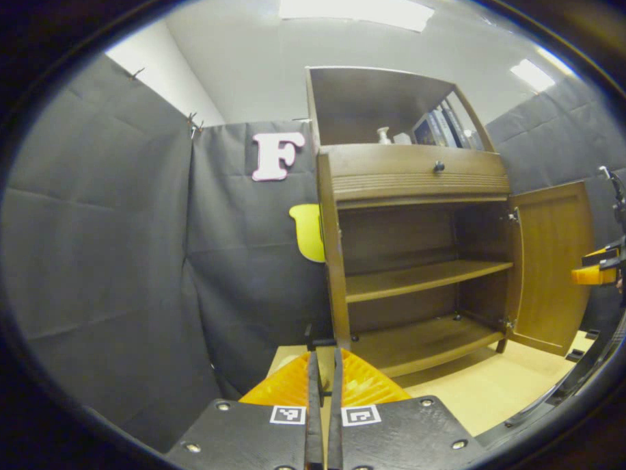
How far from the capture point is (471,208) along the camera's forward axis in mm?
685

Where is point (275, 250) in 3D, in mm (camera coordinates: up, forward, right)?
(-78, 995, -172)

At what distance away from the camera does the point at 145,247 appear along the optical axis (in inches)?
23.78

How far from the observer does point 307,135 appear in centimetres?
113.4

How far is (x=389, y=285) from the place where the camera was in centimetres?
51.7

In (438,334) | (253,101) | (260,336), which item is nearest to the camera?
(438,334)

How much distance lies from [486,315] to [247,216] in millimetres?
1167

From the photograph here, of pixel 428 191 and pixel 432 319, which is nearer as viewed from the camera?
pixel 428 191

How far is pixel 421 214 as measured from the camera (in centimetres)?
85.2

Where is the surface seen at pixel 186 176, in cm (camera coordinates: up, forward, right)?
(33.5, 93.3, -64.0)

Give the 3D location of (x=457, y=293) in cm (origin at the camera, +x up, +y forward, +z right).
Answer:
(-31.1, 84.2, 68.8)

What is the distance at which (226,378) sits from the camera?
0.830 metres

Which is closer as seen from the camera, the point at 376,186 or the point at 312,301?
the point at 376,186

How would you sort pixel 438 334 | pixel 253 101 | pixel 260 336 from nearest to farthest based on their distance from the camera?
pixel 438 334
pixel 260 336
pixel 253 101

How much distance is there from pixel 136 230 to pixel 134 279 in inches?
7.56

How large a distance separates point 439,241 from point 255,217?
0.853 metres

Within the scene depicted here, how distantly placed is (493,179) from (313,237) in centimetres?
80.2

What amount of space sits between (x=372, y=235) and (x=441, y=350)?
0.563 meters

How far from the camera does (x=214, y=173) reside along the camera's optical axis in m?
1.007

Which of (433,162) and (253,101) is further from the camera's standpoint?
(253,101)

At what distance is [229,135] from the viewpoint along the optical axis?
1.064 metres

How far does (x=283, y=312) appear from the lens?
956mm

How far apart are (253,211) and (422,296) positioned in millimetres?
896
